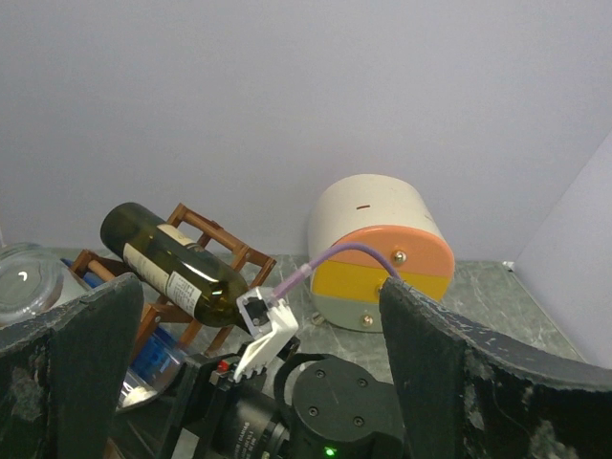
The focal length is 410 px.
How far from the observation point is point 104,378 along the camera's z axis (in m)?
0.11

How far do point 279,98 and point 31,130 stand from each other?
1.367ft

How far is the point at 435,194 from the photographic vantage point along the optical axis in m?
0.91

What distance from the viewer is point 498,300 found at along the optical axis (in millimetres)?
967

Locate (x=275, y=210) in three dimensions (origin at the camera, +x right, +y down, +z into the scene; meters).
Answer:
(-0.064, -0.038, 0.850)

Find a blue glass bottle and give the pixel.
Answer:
(156,354)

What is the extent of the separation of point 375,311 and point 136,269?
16.32 inches

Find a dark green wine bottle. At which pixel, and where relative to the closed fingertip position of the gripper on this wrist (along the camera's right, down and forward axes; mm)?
(169,263), offset (-144, 21, 327)

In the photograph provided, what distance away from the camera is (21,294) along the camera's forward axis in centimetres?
38.9

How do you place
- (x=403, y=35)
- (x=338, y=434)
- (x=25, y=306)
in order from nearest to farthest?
(x=338, y=434)
(x=25, y=306)
(x=403, y=35)

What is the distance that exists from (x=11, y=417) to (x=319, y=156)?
750 mm

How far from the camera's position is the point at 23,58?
582mm

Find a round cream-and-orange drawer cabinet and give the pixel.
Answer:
[424,252]

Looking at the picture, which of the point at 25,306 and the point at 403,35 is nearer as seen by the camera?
the point at 25,306

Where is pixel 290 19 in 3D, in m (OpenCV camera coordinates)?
(-0.025, -0.324, 0.636)

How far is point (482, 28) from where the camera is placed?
2.327 feet

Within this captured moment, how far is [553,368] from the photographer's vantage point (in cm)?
7.1

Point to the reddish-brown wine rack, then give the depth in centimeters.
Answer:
(241, 256), 53.8 centimeters

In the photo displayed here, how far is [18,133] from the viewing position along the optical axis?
645 millimetres

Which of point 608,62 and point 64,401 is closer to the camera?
point 64,401

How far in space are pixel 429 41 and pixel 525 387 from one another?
0.74 meters
